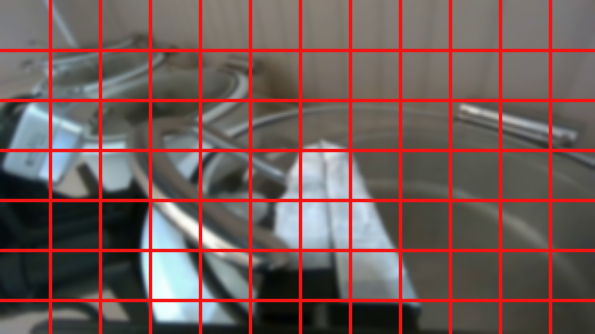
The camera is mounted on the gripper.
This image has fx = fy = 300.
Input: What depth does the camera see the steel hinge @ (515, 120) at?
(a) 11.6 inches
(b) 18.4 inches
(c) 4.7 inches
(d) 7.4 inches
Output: (a)
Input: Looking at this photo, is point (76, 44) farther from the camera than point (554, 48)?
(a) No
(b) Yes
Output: (b)
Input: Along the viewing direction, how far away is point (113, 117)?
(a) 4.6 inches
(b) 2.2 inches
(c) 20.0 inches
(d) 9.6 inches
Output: (c)
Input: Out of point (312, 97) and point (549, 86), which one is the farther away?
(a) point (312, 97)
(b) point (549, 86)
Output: (a)
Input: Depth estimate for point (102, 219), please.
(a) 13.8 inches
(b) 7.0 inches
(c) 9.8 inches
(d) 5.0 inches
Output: (b)
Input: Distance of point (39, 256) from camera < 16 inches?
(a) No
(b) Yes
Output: (b)
